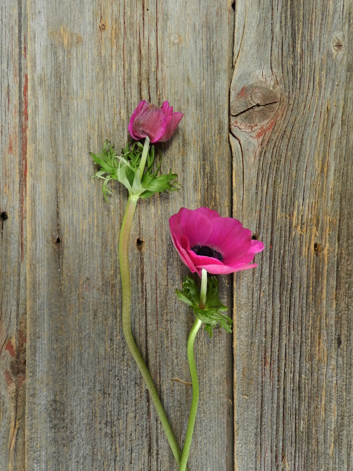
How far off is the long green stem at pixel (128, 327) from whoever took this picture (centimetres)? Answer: 27.5 cm
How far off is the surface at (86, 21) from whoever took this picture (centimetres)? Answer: 28.4 cm
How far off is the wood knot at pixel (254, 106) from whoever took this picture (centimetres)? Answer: 27.8 cm
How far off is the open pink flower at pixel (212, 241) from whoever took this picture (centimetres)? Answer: 26.1 cm
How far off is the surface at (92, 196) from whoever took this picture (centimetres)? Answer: 28.6 cm
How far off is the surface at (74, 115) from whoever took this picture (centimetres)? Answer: 28.5 cm
